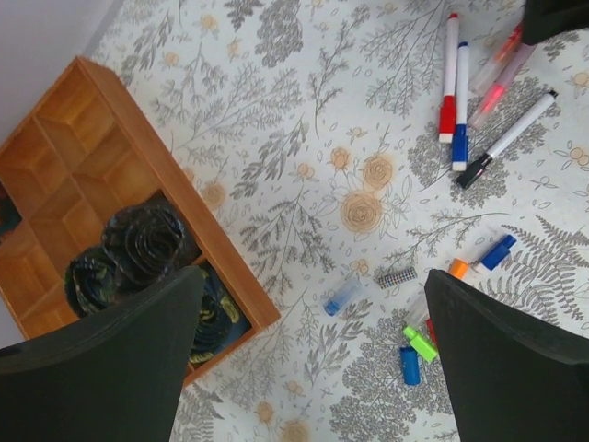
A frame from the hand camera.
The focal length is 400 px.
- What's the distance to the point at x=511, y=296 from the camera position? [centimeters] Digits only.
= 32.9
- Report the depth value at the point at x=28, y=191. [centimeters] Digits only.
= 48.8
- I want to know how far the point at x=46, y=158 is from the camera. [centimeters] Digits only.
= 50.5
